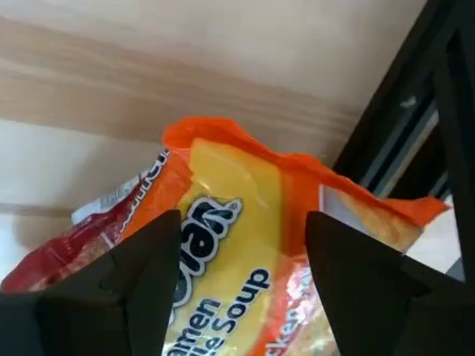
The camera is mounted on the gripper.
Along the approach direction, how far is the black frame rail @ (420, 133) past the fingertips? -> approximately 7.0cm
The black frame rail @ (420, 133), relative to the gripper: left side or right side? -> right
